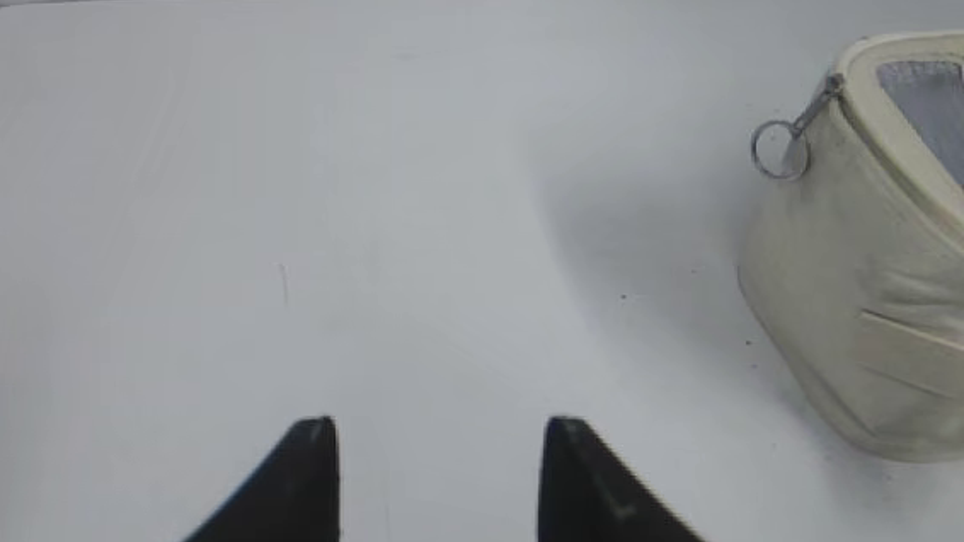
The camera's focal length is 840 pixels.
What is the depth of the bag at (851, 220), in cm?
38.8
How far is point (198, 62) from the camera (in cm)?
62.4
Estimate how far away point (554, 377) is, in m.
0.427
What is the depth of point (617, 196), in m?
0.523
